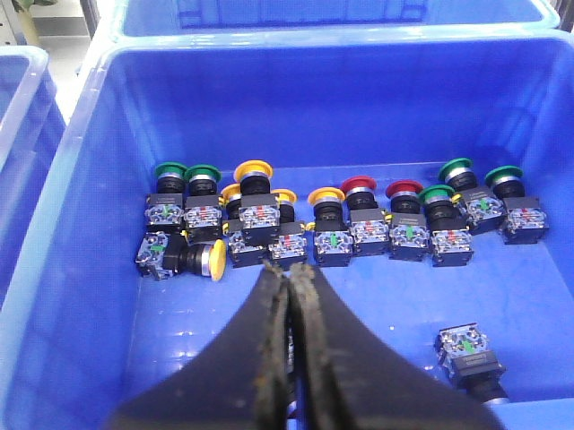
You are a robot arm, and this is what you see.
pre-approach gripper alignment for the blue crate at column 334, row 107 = right by 5.1 cm; up by 0.1 cm
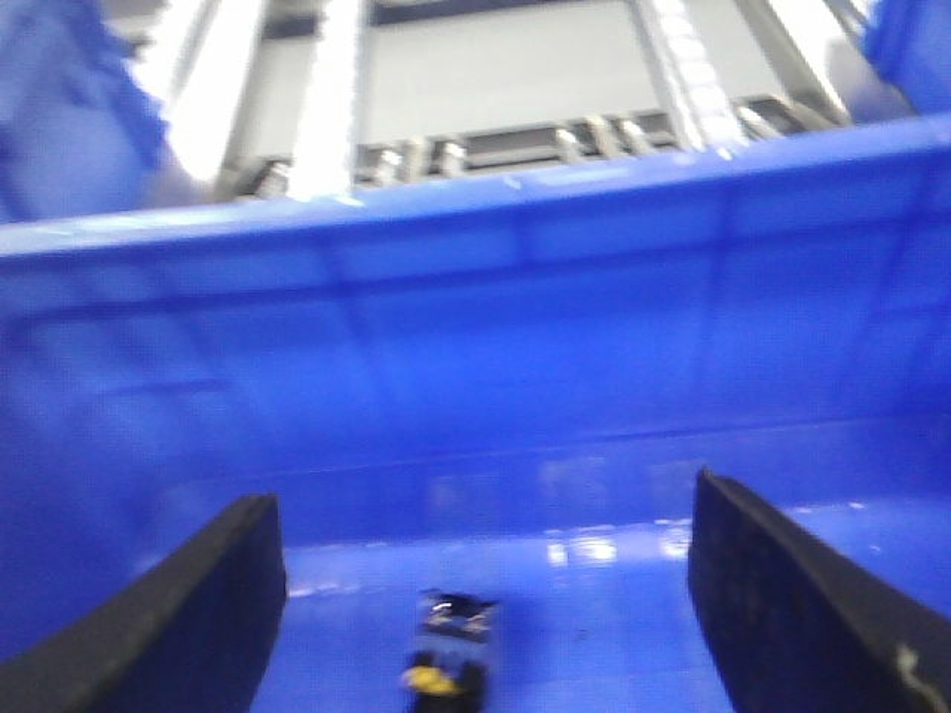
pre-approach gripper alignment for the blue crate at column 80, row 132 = left by 23.9 cm; up by 3.3 cm
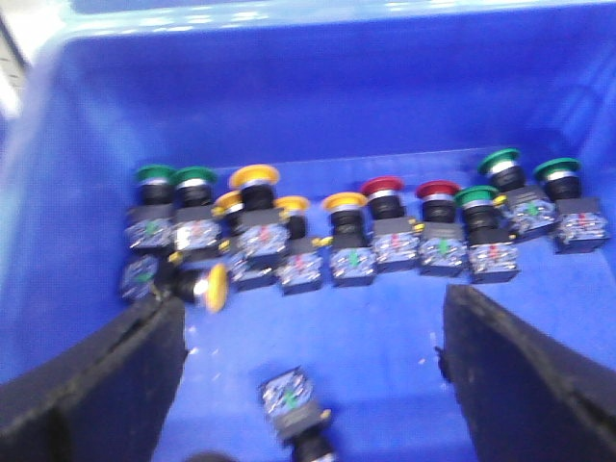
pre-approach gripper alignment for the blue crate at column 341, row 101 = right by 3.0 cm; up by 2.1 cm
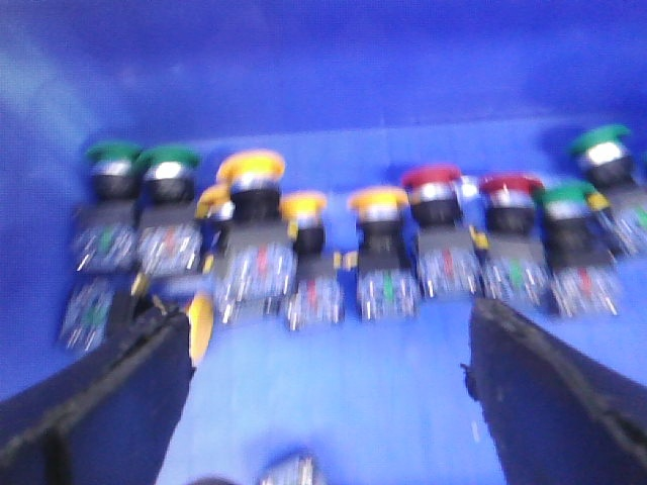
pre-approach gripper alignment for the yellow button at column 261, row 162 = left by 3.2 cm; up by 0.7 cm
